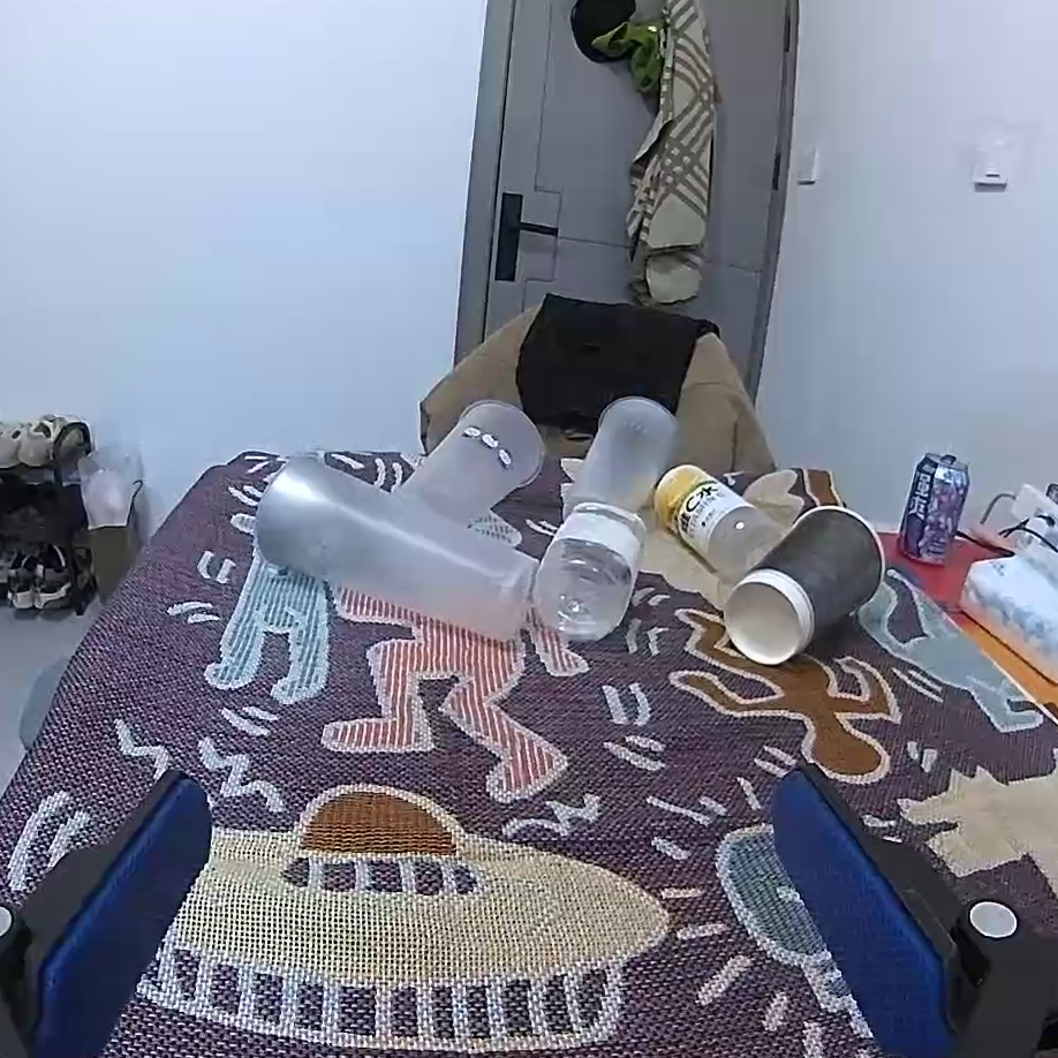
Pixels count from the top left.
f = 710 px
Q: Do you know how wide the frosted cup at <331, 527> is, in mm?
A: 64 millimeters
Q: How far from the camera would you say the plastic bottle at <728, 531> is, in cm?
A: 55.1 centimeters
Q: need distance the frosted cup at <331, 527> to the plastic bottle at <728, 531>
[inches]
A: 12.3 inches
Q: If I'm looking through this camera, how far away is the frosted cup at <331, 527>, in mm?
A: 464 millimeters
